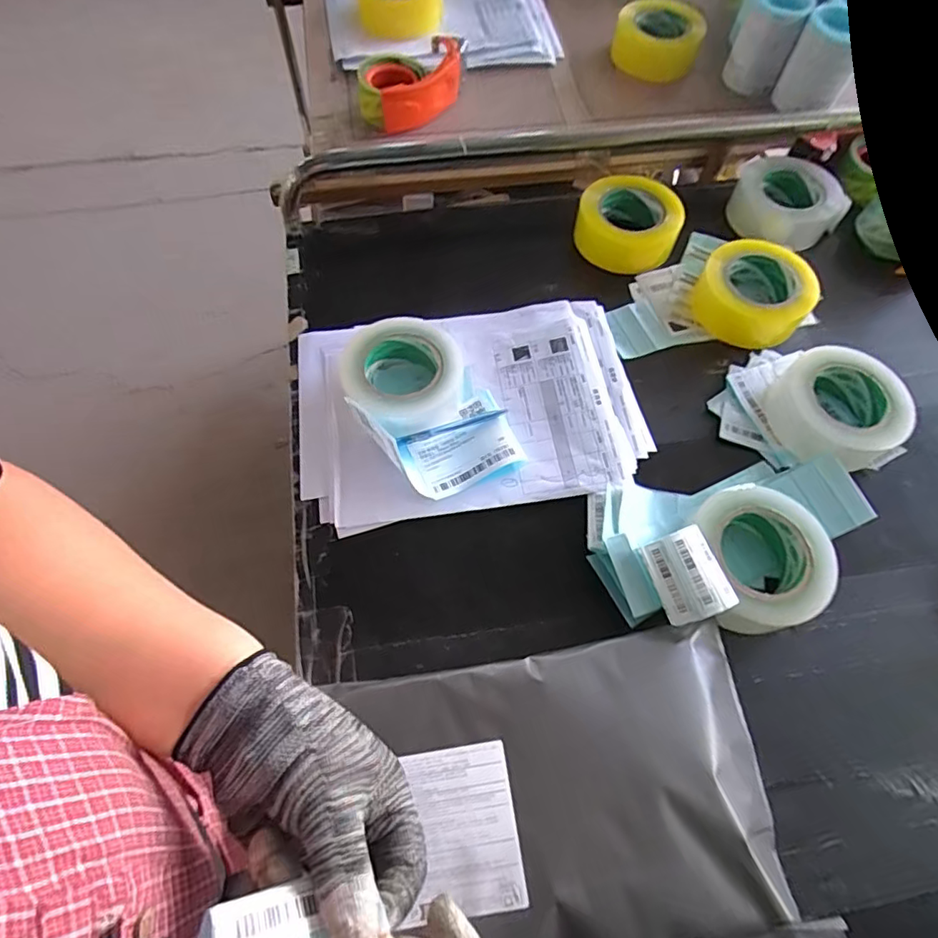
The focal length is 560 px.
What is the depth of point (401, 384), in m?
0.560
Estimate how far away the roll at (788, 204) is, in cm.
72.6
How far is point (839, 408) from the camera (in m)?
0.543
